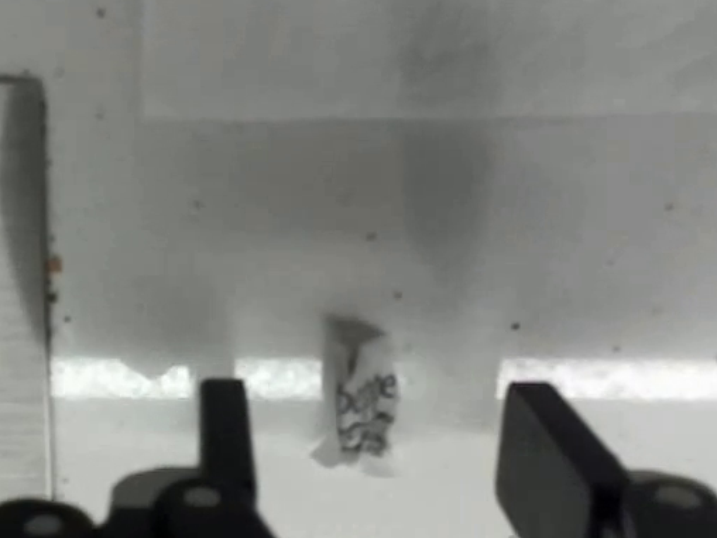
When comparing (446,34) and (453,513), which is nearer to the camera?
(446,34)

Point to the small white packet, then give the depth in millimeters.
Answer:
(366, 403), 183 millimeters

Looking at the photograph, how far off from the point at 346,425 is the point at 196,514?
6.7cm

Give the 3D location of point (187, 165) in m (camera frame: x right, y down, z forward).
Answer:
(-0.027, -0.016, 0.164)

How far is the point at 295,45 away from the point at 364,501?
0.082 metres

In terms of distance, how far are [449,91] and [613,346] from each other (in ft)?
0.178

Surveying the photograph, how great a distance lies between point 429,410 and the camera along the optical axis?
0.186 metres

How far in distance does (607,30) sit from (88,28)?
0.260 feet

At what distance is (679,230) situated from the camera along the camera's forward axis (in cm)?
18.2

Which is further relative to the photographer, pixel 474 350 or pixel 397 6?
pixel 474 350

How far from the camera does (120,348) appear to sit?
0.172 meters

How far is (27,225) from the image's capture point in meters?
0.161

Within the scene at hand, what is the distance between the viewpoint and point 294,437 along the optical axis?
0.601 feet

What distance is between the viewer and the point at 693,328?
189mm

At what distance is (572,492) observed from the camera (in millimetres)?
141

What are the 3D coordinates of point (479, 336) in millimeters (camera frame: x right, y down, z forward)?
(20, 12, 183)

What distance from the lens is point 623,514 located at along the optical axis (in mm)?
129
